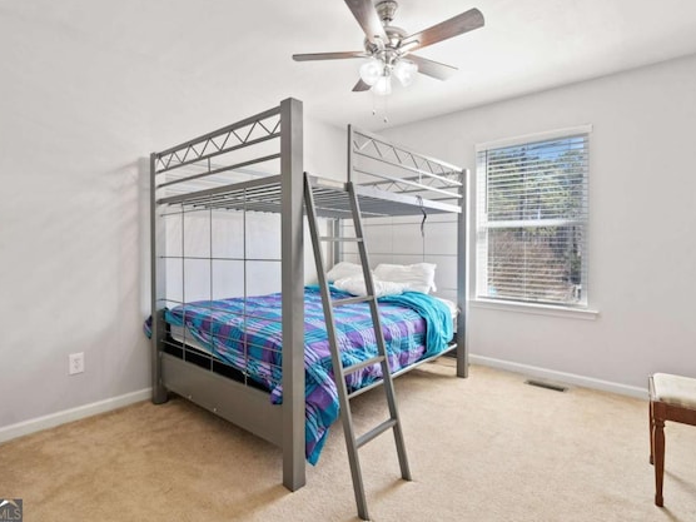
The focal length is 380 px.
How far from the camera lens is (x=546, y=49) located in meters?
2.60

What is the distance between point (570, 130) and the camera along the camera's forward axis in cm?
313

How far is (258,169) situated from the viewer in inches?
140

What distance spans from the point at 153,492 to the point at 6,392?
4.00 ft

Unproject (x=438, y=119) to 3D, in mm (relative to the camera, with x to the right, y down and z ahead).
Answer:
(936, -1463, 3931)

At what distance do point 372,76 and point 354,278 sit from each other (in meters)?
1.74

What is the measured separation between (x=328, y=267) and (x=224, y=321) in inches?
85.0

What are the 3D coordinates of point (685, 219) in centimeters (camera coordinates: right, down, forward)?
(237, -29, 270)

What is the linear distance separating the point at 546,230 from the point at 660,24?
154 cm

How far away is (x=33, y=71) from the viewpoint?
2.24 meters

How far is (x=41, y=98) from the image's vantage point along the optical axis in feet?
7.45

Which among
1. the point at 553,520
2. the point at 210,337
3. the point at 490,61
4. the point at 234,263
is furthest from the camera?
the point at 234,263

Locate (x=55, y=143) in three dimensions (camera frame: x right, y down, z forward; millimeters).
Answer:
(-1811, -729, 2324)

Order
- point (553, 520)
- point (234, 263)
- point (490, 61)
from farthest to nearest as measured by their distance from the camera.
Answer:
1. point (234, 263)
2. point (490, 61)
3. point (553, 520)

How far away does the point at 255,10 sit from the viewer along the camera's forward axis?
7.13ft

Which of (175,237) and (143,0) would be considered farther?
(175,237)

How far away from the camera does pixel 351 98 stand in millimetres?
3496

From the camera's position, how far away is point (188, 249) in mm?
3010

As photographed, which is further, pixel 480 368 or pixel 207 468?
pixel 480 368

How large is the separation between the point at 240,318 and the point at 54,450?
1185mm

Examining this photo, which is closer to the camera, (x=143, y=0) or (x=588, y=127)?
(x=143, y=0)

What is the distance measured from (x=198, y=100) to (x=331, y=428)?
2.66 meters

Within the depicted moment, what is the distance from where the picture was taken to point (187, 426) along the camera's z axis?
7.68ft
